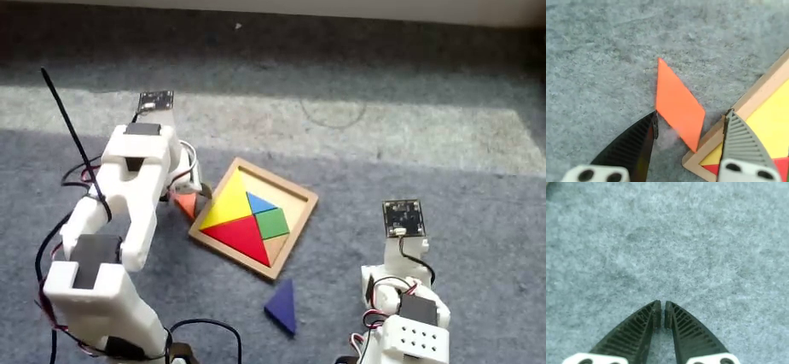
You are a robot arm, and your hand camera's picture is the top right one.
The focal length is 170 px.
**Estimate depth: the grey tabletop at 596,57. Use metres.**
0.110 metres

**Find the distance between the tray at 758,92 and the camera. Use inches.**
4.3 inches

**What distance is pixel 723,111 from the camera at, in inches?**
4.9 inches

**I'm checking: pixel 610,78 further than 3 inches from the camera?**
yes

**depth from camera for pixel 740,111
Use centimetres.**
11.6 centimetres

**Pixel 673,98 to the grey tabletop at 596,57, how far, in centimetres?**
5.8 centimetres

